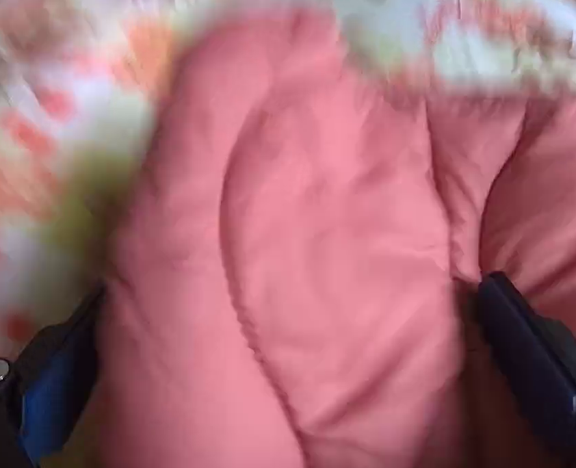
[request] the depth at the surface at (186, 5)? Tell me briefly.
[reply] The distance between the lens and the surface at (186, 5) is 25.2 centimeters.
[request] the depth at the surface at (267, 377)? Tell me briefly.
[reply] The distance between the lens and the surface at (267, 377) is 8.9 centimeters.
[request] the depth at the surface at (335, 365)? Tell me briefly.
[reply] The distance between the lens and the surface at (335, 365) is 8.9 centimeters.
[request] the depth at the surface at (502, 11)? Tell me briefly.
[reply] The distance between the lens and the surface at (502, 11) is 24.0 centimeters.
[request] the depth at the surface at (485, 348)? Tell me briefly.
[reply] The distance between the lens and the surface at (485, 348) is 9.5 centimeters.
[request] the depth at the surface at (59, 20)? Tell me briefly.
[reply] The distance between the lens and the surface at (59, 20) is 22.0 centimeters.
